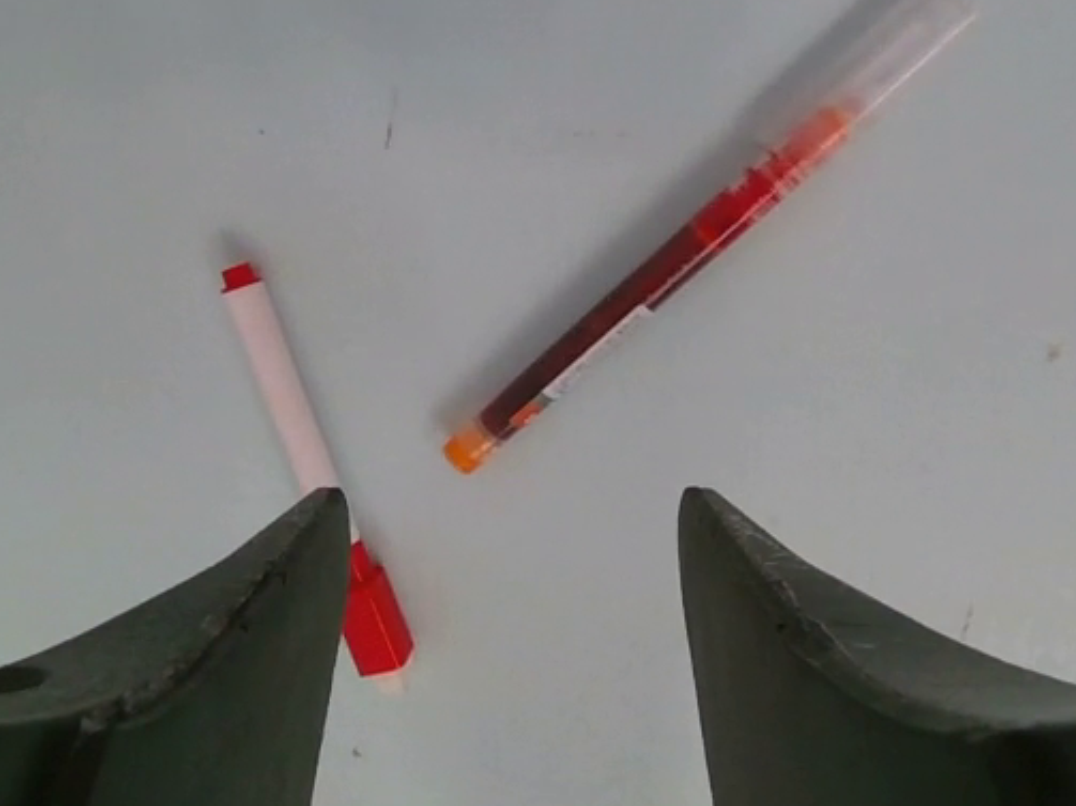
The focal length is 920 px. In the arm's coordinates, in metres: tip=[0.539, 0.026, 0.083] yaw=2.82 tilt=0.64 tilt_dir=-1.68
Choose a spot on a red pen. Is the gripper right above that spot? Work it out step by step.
Red pen: pixel (927, 13)
Where the gripper would land: (560, 401)
Gap right in the image ≈ 0.073 m
Gap up in the image ≈ 0.082 m
Image right, in the arm's axes = (cos(yaw), sin(yaw)) = (cos(2.82), sin(2.82)) = (-0.949, 0.316)
Image up, in the arm's axes = (-sin(yaw), cos(yaw)) = (-0.316, -0.949)
Move = gap right * image right + gap up * image up = 0.073 * (-0.949, 0.316) + 0.082 * (-0.316, -0.949) = (-0.095, -0.055) m
New position = tip + move = (0.539, 0.026) + (-0.095, -0.055) = (0.444, -0.029) m
Length of the move = sqrt((-0.095)^2 + (-0.055)^2) = 0.110 m
Lined up (within 0.02 m)? 0.110 >= 0.02, so no
